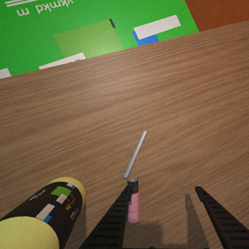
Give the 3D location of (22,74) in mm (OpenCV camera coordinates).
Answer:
(-120, -61, 180)

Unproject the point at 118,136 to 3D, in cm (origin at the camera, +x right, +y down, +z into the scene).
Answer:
(-0.6, 1.6, 18.1)

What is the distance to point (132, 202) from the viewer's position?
0.534 ft

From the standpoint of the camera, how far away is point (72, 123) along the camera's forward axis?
0.179m

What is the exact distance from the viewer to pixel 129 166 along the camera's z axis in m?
0.174

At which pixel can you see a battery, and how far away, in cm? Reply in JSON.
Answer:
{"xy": [134, 202], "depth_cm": 16.3}

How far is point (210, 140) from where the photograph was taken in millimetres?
186

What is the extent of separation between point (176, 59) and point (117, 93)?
0.350ft

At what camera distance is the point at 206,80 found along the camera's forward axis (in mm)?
192

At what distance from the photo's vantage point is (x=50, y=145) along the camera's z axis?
0.579 feet

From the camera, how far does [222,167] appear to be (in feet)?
0.606

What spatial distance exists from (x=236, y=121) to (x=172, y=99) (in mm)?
119

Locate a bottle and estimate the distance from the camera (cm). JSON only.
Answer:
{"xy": [32, 226], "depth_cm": 9.2}

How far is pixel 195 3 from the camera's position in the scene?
1.539ft

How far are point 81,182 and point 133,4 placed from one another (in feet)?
0.862

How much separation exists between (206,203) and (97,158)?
13.4 cm
